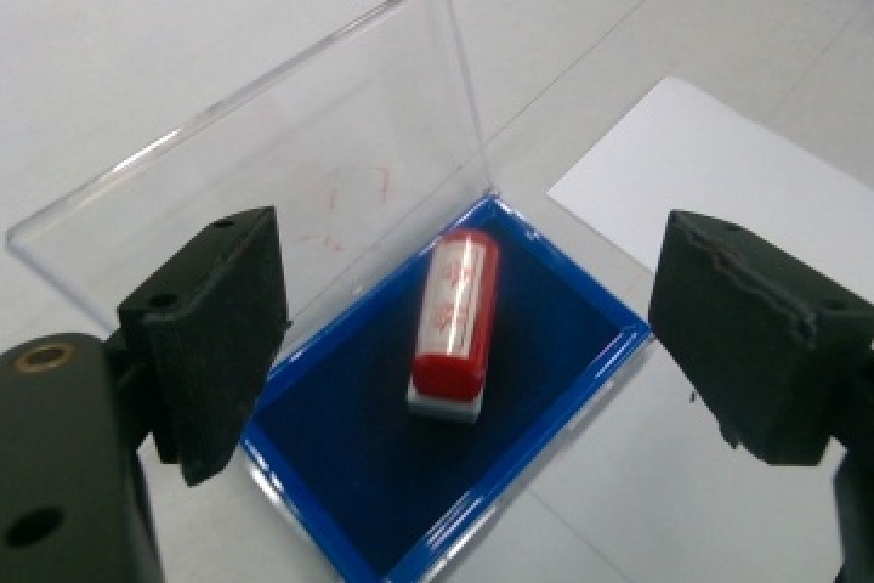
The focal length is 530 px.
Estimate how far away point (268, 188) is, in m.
0.18
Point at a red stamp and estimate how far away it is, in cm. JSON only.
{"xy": [455, 319], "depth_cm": 13.6}
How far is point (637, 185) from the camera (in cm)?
23.7
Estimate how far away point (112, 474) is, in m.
0.05
